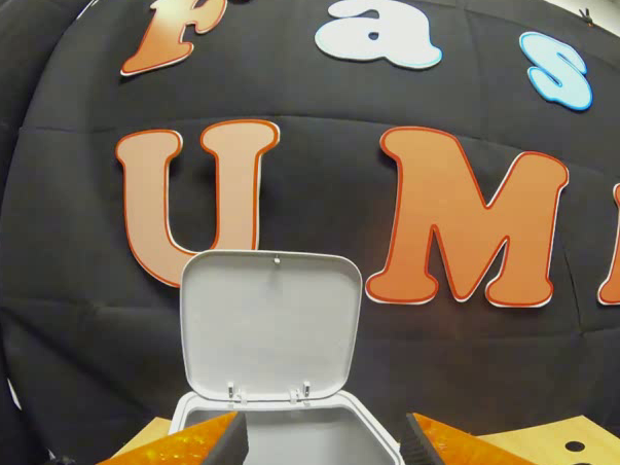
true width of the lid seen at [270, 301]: 20.9cm.
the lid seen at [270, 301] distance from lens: 36.8cm.
